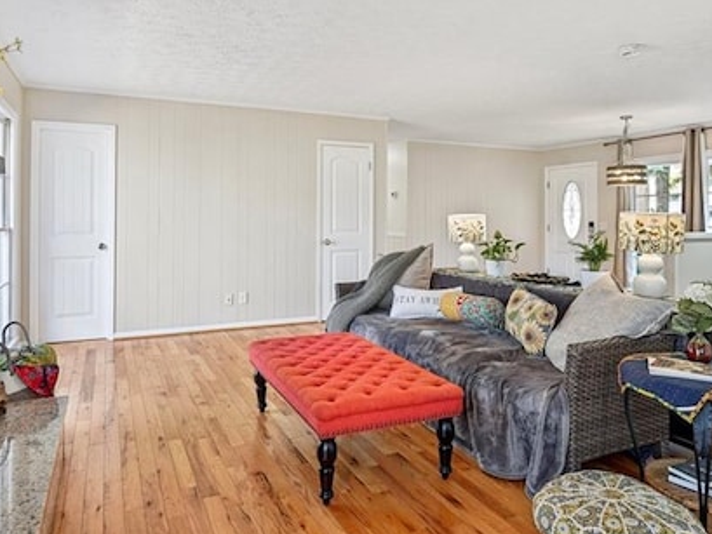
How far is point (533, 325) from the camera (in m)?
2.941
